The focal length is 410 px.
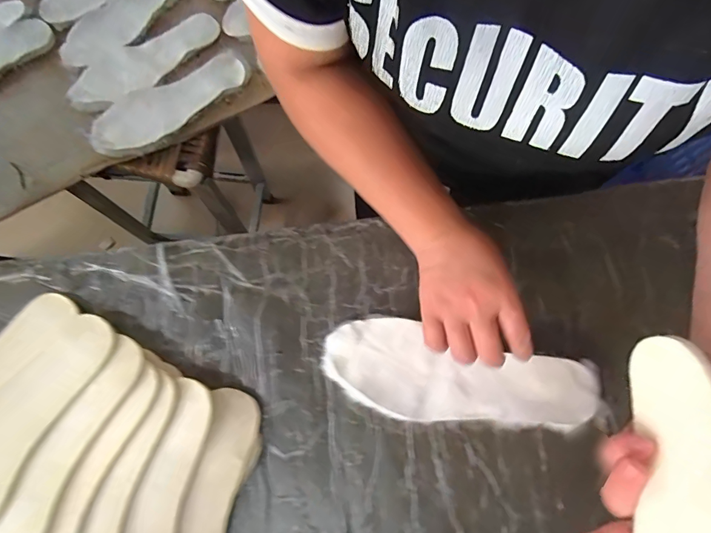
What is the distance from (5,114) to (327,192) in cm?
79.4

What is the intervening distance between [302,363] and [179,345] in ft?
0.415

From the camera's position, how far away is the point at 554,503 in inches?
15.59

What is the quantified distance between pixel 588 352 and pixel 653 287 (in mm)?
101

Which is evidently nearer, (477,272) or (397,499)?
(477,272)

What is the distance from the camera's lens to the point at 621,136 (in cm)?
25.4

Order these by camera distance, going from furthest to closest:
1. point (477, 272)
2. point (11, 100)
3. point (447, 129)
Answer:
point (11, 100) > point (477, 272) > point (447, 129)

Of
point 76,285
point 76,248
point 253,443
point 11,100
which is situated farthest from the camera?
point 76,248

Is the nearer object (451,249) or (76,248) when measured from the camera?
(451,249)

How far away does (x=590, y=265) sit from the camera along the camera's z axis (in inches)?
17.69

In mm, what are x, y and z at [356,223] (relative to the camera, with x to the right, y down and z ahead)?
(1, -48, 450)

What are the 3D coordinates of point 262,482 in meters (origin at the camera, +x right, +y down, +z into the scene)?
(-0.089, 0.207, 0.389)

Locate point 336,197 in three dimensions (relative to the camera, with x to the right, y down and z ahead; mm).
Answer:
(-60, -220, 1301)

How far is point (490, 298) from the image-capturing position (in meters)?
0.332

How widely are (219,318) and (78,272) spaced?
157mm

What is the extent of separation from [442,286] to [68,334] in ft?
1.173

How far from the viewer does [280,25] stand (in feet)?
0.959

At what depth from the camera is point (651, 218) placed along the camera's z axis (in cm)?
45.3

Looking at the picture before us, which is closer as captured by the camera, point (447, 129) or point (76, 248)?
point (447, 129)

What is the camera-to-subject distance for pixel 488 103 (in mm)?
273

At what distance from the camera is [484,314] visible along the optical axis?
33.5 cm

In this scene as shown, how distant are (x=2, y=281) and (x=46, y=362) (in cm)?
10.8

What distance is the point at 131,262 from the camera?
16.80 inches
